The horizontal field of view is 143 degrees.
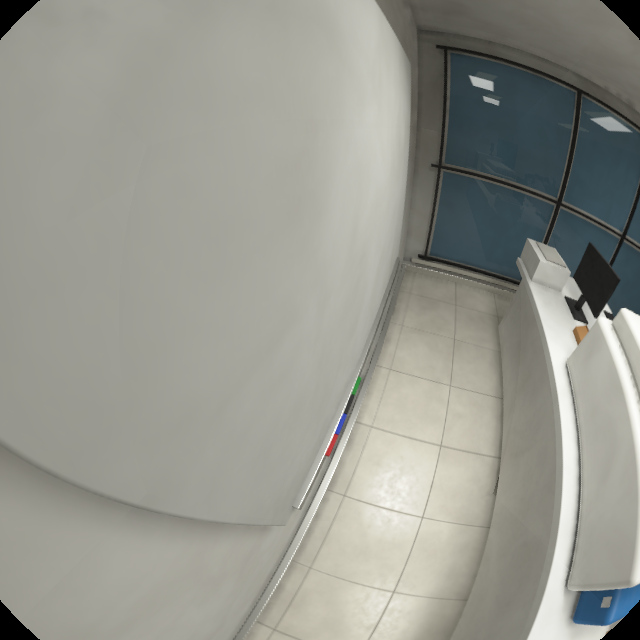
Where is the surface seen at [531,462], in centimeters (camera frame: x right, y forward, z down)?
(136.1, 106.6, 91.7)

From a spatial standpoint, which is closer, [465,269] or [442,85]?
[442,85]

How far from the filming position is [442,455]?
1.654 metres

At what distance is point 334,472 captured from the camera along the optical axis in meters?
1.595

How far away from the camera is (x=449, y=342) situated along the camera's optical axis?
245.6cm

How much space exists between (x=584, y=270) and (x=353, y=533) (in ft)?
8.935

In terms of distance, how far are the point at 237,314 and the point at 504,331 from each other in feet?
9.486

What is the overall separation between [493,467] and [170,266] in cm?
235.4

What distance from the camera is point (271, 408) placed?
36.5 cm

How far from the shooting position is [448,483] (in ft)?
4.867

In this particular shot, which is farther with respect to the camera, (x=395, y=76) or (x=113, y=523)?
(x=395, y=76)

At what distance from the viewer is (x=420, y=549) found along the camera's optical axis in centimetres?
115.7

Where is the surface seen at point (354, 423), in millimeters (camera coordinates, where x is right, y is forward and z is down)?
(267, 1860, 800)

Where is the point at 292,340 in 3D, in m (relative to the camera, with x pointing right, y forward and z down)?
(-0.041, 0.379, 0.030)

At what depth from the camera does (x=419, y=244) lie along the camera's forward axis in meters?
3.161

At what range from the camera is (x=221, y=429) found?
0.251m

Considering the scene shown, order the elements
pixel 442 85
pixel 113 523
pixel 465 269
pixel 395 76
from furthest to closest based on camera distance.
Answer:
pixel 465 269 → pixel 442 85 → pixel 395 76 → pixel 113 523

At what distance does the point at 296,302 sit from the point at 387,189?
0.692m

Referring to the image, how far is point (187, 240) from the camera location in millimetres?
159

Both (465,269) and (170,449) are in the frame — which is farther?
(465,269)

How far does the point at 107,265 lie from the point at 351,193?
455 millimetres

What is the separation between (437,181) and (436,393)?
228.8 centimetres

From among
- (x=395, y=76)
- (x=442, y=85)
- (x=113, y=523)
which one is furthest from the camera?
(x=442, y=85)
